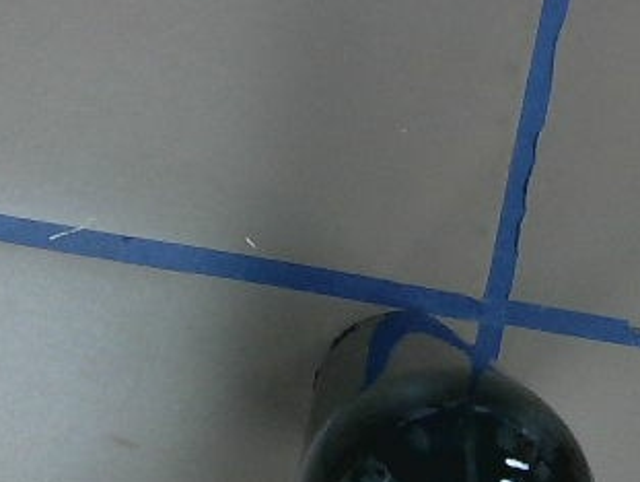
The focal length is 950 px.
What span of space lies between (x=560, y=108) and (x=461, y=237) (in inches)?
2.45

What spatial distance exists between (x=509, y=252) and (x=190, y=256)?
12.1 cm

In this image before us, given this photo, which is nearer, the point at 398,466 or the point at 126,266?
the point at 398,466

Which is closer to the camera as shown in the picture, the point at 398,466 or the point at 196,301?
the point at 398,466

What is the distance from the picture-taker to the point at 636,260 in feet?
1.192

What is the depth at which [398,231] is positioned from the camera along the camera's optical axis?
363mm

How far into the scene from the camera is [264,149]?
14.25 inches

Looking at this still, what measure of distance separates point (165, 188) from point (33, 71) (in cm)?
6.2

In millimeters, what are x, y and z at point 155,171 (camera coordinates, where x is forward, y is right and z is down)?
(363, -60, -25)

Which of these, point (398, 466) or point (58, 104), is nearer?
point (398, 466)

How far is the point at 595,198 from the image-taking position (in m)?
0.362

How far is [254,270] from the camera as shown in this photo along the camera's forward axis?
364 mm

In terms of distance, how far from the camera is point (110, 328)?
0.366 metres

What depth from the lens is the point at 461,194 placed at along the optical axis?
0.362 meters

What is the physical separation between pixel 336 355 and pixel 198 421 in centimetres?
6.2

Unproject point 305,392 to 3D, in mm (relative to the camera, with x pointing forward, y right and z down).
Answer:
(367, -6, 58)

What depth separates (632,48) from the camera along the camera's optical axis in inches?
14.14

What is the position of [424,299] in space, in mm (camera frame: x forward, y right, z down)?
(364, 40, 23)

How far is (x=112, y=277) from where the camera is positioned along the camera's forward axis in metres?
0.365

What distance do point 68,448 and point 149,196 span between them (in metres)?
0.100
